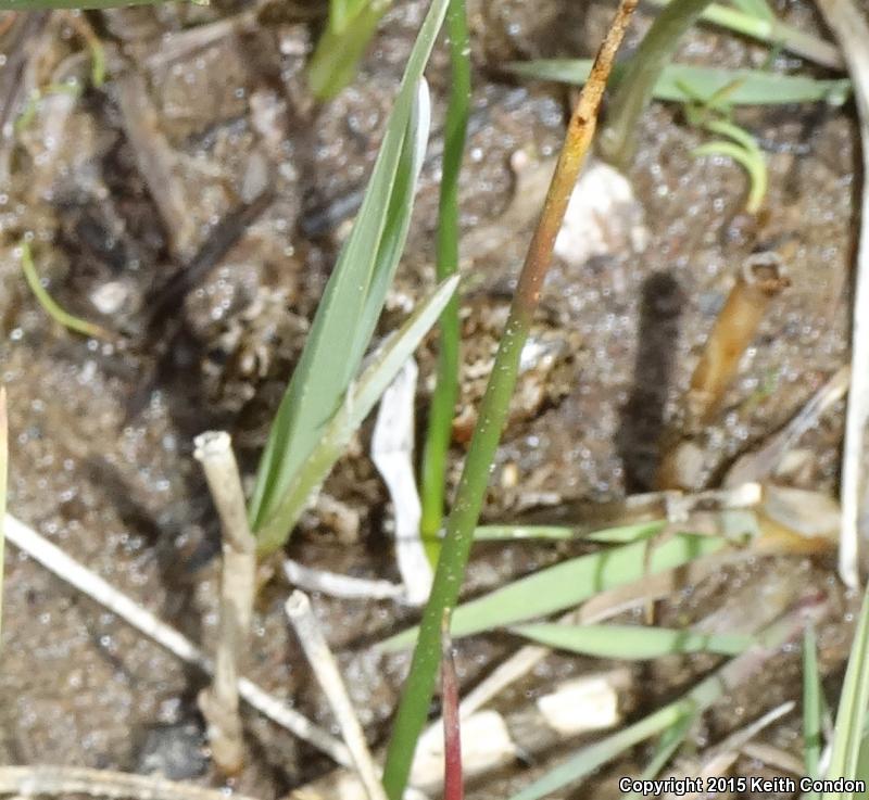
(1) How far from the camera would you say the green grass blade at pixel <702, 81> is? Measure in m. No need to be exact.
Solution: The depth is 0.13 metres.
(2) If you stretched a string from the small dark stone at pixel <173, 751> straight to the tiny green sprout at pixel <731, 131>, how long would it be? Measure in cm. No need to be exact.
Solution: Close to 7 centimetres.
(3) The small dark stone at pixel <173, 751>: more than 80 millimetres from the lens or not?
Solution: Yes
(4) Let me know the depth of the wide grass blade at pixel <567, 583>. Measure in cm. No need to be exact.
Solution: Around 12 centimetres.
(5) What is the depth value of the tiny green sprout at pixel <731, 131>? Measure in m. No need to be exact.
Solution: I'd estimate 0.13 metres.
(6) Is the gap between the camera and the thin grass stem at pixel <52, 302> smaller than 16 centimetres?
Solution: Yes
